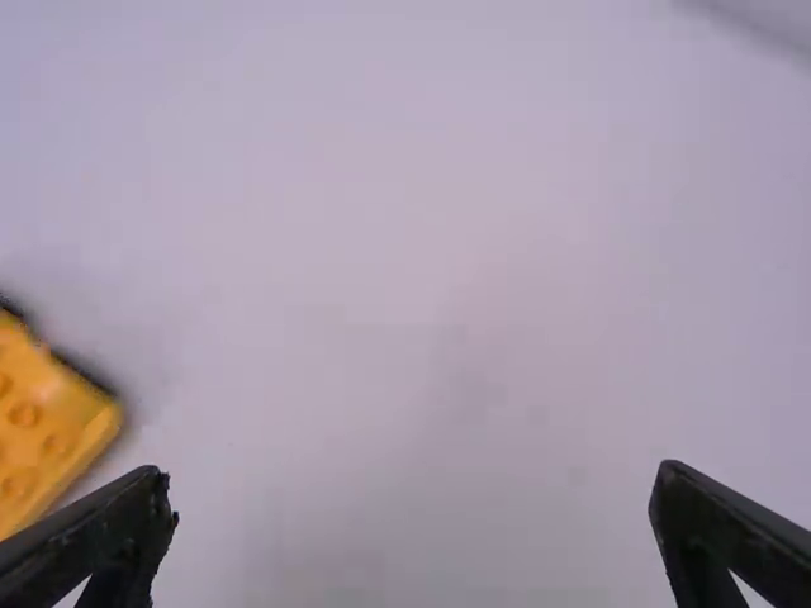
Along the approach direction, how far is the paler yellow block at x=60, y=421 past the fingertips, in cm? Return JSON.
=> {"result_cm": 6.4}
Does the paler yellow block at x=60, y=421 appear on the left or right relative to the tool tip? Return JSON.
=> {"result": "left"}
